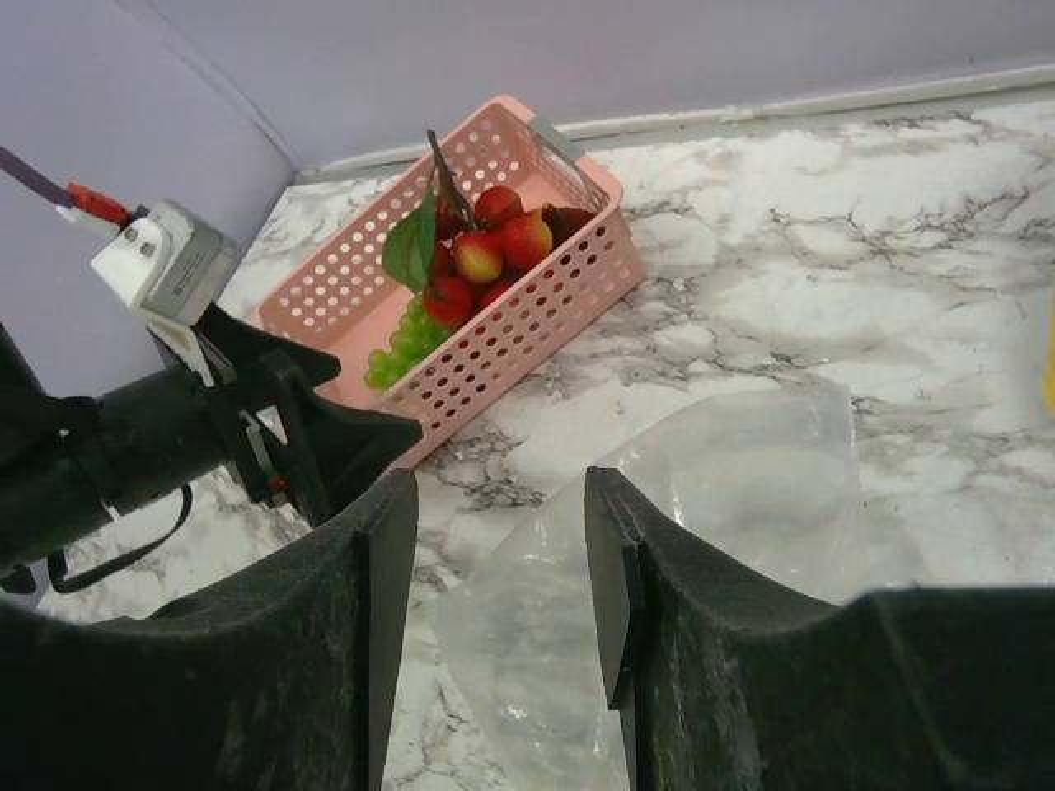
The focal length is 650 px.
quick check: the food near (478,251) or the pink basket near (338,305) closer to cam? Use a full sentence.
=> The nearer to the camera, of the food near (478,251) and the pink basket near (338,305), is the food.
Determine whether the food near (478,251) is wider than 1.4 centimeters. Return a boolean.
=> true
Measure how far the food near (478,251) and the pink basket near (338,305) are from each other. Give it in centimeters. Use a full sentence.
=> Measured point to point, the food near (478,251) and the pink basket near (338,305) are 20.4 centimeters apart.
